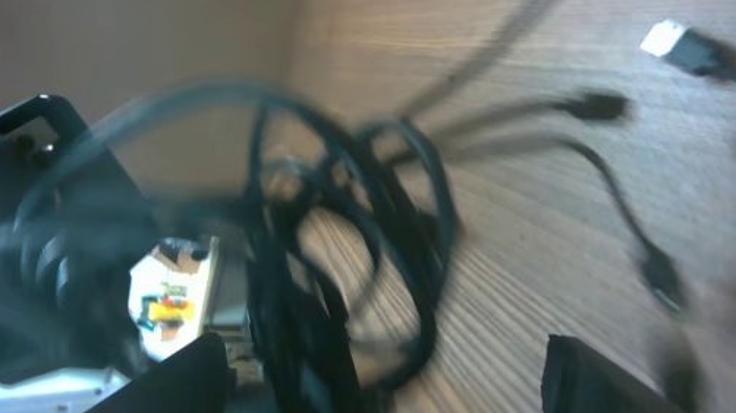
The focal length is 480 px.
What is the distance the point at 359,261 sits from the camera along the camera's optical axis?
0.481 metres

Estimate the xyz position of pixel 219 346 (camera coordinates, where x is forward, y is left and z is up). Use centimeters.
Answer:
(9.3, 2.8, -2.6)

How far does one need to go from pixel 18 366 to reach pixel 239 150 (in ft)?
2.583

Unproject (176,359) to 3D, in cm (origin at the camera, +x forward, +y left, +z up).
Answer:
(7.9, 3.1, -2.5)

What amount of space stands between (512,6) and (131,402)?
32.1 centimetres

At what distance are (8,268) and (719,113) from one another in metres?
0.244

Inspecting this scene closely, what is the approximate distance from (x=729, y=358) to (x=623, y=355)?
45 mm

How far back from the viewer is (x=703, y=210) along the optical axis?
0.613 ft

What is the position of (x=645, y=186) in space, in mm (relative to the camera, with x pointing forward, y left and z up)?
(211, -128, 9)

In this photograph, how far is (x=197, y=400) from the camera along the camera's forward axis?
0.083 m

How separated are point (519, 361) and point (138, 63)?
2.611 feet

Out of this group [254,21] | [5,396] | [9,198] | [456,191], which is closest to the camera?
[9,198]

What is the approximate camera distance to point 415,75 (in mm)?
422

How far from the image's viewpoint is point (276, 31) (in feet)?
2.842

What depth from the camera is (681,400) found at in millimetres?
188

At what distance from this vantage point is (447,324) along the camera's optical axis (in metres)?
0.336

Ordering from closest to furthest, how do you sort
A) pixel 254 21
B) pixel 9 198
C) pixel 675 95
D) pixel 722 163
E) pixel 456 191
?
pixel 9 198, pixel 722 163, pixel 675 95, pixel 456 191, pixel 254 21

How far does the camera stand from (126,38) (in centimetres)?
79.8

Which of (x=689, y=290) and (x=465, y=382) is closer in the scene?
(x=689, y=290)

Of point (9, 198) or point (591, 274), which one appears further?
point (591, 274)

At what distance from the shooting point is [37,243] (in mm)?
120

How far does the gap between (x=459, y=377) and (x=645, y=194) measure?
0.567ft

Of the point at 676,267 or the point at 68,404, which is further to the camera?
the point at 68,404
